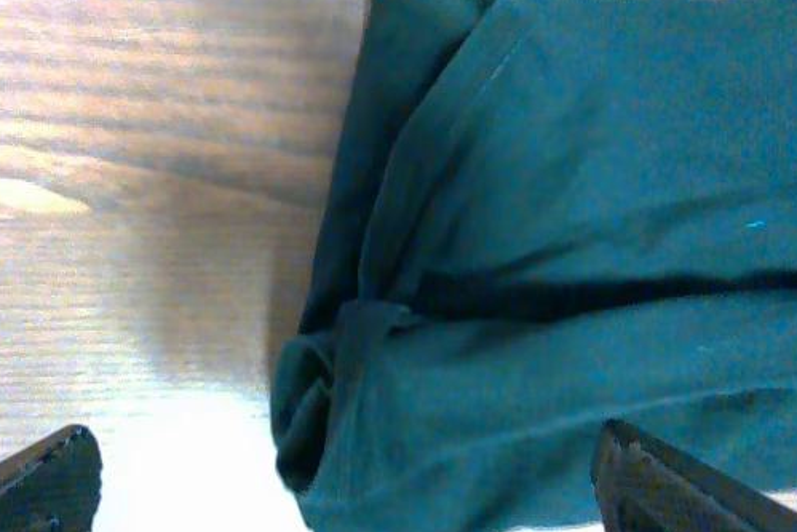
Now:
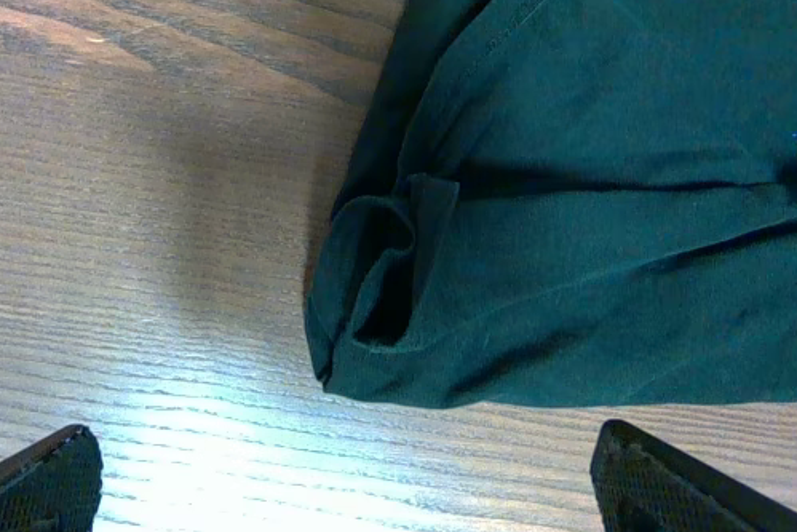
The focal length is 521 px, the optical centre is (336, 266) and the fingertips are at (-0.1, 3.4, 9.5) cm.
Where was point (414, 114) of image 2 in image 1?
[371, 215]
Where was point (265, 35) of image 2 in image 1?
[205, 151]
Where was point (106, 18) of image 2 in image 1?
[32, 163]
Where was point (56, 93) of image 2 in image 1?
out of view
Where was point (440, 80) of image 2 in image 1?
[396, 171]
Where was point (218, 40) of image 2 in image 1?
[154, 165]
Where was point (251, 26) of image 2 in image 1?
[188, 143]
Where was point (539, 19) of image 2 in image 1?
[502, 80]
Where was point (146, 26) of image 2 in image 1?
[76, 164]
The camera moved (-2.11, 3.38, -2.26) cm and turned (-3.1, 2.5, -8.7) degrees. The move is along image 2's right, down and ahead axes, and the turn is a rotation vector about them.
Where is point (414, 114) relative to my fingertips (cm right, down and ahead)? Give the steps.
Match in image 1: (371, 215)
Lens distortion: small
Without the rotation = (371, 215) rotated by (3.1, -2.5, 8.7) degrees = (358, 191)
Shift in y = 191 - 114 = 77 px
Pixels from centre = 191 - 266 = -75 px
Depth = (focal length · move down - pixels from centre · move ahead) / shift = (521 · 3.38 - (-75) · (-2.26)) / 77 = (1760.98 - 169.5) / 77 = 1591.48 / 77 = 20.7 cm
Right of the camera = (x - centre x) · depth / focal length = (414 - 336) · 20.7 / 521 = 3.1 cm
Down from the camera = (y - centre y) · depth / focal length = (114 - 266) · 20.7 / 521 = -6.0 cm
From the fingertips = (right, down, depth) - fingertips = (3.1, -6.0, 20.7) - (-0.1, 3.4, 9.5) = (3.2, -9.4, 11.2) cm
If I closed now, would that point be between the fingertips? no
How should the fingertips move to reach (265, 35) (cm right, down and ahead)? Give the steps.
Match in image 1: (205, 151)
Lens distortion: small
Without the rotation = (205, 151) rotated by (3.1, -2.5, 8.7) degrees = (200, 99)
Shift in x = 200 - 265 = -65 px
Pixels from centre = 200 - 336 = -136 px
Depth = (focal length · move right - pixels from centre · move ahead) / shift = (521 · (-2.11) - (-136) · (-2.26)) / (-65) = (-1099.31 - 307.36) / (-65) = -1406.67 / (-65) = 21.6 cm
Right of the camera = (x - centre x) · depth / focal length = (265 - 336) · 21.6 / 521 = -2.9 cm
Down from the camera = (y - centre y) · depth / focal length = (35 - 266) · 21.6 / 521 = -9.6 cm
From the fingertips = (right, down, depth) - fingertips = (-2.9, -9.6, 21.6) - (-0.1, 3.4, 9.5) = (-2.8, -13.0, 12.1) cm
If I closed now, would that point be between the fingertips? no
